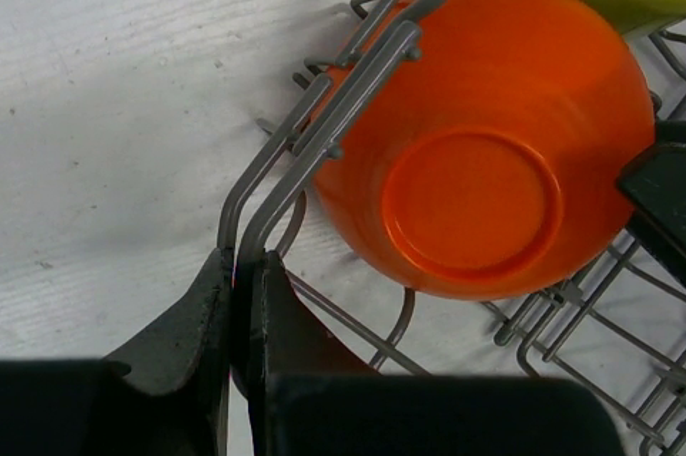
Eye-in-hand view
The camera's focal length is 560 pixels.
Input: Would a person facing the camera need to reach to their right to get the dish rack at pixel <672, 411>?
Output: no
Input: To bring the dish rack at pixel <672, 411> to the middle of the view, should the image content be dragged left or right?
Output: left
